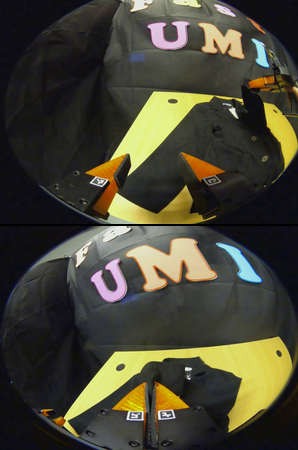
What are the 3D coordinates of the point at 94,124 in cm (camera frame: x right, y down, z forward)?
(-38.9, 10.0, 63.9)

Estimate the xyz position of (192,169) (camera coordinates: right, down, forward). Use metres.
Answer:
(0.045, 0.069, 0.084)

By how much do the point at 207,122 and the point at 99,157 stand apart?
776 millimetres

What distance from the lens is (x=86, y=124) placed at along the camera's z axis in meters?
0.569

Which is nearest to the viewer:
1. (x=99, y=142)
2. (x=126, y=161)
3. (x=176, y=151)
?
(x=126, y=161)

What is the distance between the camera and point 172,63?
600mm

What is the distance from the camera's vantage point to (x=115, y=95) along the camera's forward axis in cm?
80.8

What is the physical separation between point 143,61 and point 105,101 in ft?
1.521

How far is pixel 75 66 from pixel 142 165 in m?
0.630

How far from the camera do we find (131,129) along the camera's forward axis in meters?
0.320

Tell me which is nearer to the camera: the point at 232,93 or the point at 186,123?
the point at 186,123

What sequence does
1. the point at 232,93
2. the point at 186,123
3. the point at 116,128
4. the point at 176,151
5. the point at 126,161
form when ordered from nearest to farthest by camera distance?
the point at 126,161, the point at 176,151, the point at 186,123, the point at 232,93, the point at 116,128

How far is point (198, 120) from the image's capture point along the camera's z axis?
13.08 inches

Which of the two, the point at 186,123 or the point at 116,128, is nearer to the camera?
the point at 186,123

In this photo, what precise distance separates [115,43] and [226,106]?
92.3cm

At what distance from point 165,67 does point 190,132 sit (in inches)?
21.60

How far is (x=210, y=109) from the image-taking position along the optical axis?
0.400 meters

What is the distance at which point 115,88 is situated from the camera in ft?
2.555

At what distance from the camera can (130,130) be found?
0.316 m

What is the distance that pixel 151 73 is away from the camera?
685 millimetres

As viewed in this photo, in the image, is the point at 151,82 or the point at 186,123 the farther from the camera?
the point at 151,82

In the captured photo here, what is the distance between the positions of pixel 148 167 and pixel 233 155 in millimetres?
220

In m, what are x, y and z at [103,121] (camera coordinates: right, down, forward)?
(-0.366, 0.087, 0.747)
